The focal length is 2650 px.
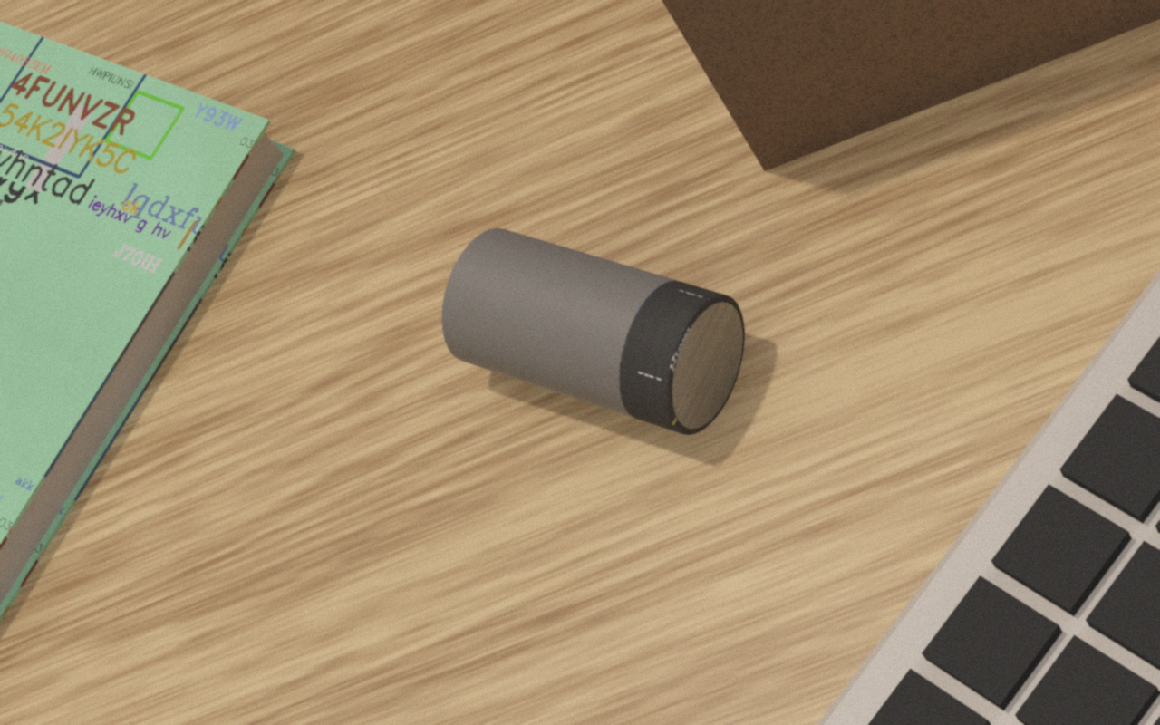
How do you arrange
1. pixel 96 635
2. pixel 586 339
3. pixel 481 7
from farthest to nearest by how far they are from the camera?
pixel 481 7
pixel 96 635
pixel 586 339

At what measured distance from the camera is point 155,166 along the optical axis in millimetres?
543

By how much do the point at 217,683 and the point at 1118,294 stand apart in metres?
0.180

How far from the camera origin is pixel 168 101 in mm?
549

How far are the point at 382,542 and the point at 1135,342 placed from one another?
14.5cm

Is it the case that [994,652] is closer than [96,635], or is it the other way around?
[994,652]

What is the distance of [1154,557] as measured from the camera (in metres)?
0.421

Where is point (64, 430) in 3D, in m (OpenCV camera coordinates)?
(-0.101, 0.013, 0.520)

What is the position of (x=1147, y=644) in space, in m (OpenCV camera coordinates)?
(0.089, 0.044, 0.415)

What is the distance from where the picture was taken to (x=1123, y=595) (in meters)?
0.420

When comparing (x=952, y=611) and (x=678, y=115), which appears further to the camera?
(x=678, y=115)

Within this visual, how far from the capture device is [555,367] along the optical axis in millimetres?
476

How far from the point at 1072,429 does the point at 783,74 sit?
3.41 inches

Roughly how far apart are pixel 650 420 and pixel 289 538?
0.079 m

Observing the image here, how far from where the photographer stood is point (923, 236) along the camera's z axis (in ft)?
1.586

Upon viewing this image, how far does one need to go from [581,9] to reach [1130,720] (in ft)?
0.649

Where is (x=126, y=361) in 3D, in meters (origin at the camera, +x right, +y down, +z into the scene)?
(-0.090, 0.000, 0.528)

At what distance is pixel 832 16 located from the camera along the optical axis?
467 mm

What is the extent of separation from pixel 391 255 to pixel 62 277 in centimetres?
6.9

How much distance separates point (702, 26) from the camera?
46.3 cm

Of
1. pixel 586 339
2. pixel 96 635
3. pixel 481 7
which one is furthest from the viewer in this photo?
pixel 481 7

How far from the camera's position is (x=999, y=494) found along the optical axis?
439mm
